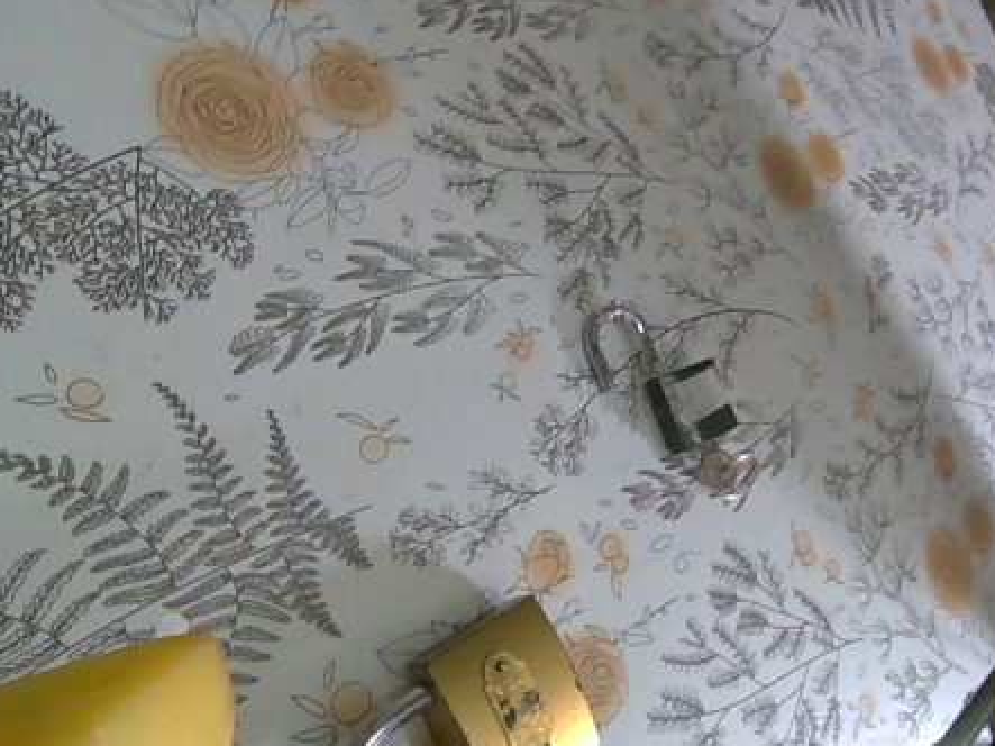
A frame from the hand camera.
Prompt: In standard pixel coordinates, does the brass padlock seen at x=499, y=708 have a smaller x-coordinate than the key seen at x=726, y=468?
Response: Yes

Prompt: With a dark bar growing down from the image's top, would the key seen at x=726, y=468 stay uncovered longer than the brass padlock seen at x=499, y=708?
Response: No

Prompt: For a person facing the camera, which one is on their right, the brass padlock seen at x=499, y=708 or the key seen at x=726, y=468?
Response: The brass padlock

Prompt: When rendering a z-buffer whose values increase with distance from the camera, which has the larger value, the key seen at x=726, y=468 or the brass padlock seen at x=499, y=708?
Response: The key

